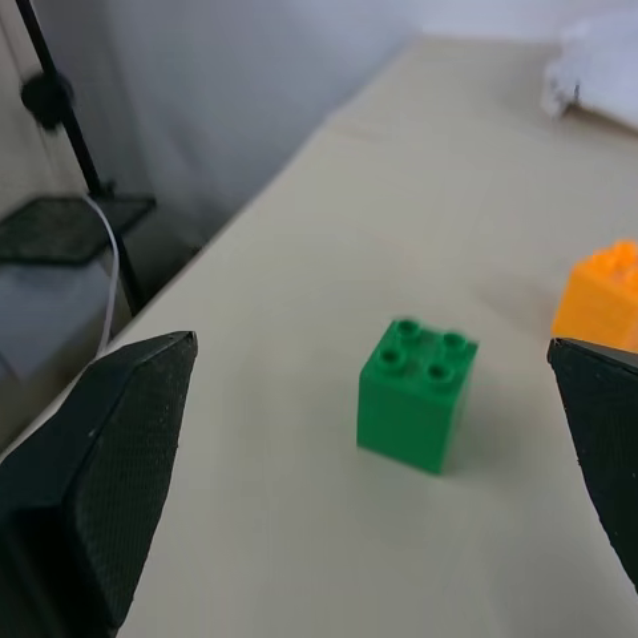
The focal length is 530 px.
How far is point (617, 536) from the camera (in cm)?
7.8
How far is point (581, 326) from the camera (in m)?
0.23
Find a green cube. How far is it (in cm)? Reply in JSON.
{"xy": [415, 375], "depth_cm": 17.4}
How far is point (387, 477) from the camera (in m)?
0.18
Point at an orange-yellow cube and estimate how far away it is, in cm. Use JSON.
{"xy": [620, 298], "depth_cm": 20.6}
